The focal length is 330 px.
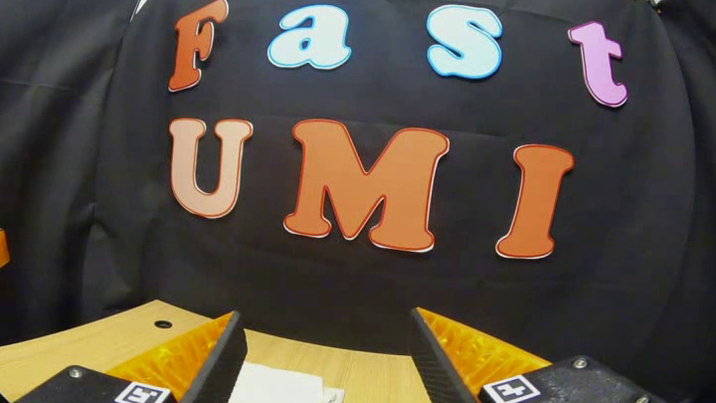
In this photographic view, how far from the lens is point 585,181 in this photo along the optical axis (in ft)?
2.126

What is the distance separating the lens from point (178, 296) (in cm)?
84.9

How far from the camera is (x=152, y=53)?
754mm

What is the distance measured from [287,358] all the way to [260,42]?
3.101ft

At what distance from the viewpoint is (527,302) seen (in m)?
0.711

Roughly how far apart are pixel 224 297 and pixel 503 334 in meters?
0.792

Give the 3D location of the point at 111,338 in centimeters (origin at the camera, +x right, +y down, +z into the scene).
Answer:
(-62.4, 43.4, 57.2)

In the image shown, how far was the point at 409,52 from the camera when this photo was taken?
664mm

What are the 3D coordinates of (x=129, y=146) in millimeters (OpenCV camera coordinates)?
(-681, -177, 760)

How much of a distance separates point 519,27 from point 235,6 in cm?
78.7

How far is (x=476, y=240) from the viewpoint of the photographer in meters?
0.703

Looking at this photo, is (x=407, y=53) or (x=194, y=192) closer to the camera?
(x=407, y=53)

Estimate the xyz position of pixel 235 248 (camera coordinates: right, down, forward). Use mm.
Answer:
(-322, 146, 789)

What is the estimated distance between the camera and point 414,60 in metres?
0.665

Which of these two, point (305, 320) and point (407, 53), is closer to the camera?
point (407, 53)

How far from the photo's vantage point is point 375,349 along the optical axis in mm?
797

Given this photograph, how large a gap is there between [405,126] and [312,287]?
0.495 metres

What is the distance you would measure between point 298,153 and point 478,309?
63.2cm

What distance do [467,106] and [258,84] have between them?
51.4cm

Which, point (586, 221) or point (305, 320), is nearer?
point (586, 221)

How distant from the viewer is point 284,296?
79.1 cm
